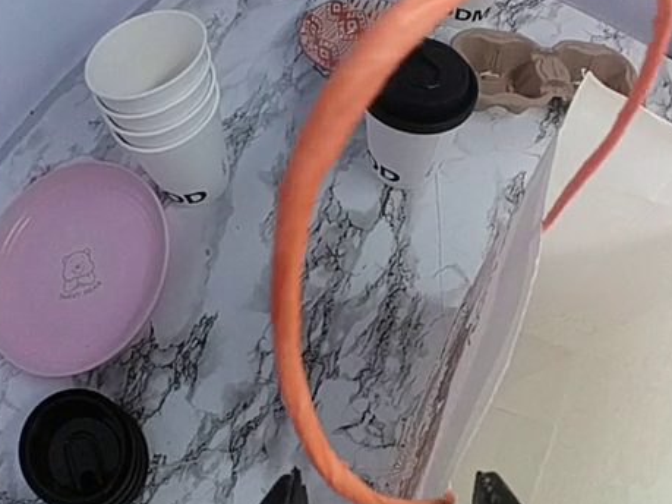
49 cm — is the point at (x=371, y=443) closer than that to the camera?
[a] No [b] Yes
b
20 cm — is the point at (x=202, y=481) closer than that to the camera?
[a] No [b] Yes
a
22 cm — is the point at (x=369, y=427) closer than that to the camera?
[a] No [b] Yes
a
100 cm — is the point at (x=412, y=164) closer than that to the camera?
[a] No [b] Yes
b
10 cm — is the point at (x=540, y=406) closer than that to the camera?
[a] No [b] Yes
a
